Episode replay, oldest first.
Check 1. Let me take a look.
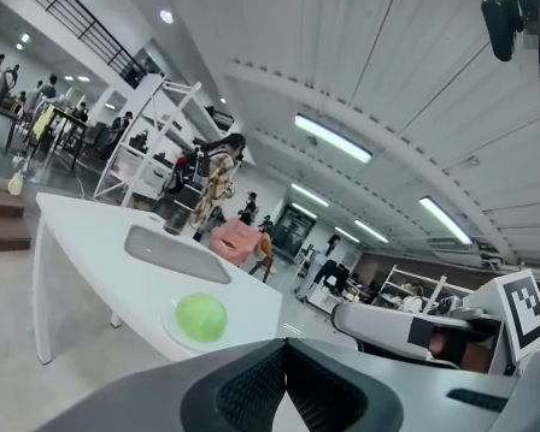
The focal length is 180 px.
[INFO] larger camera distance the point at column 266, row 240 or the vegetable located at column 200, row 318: The point at column 266, row 240.
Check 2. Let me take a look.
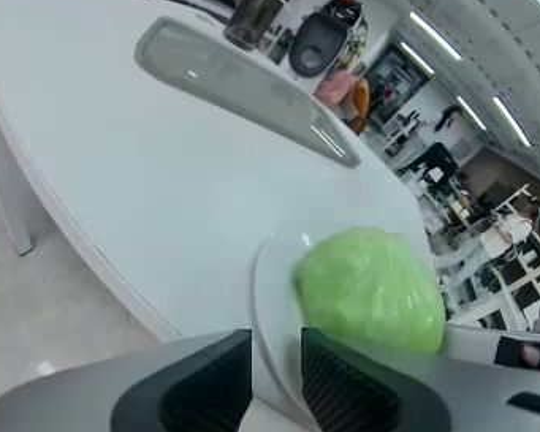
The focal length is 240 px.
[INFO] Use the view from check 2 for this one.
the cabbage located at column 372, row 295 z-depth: 0.4 ft.
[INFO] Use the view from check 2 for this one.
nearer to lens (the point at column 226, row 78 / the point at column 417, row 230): The point at column 226, row 78.
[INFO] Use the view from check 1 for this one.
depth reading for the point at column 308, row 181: 16.3 ft.
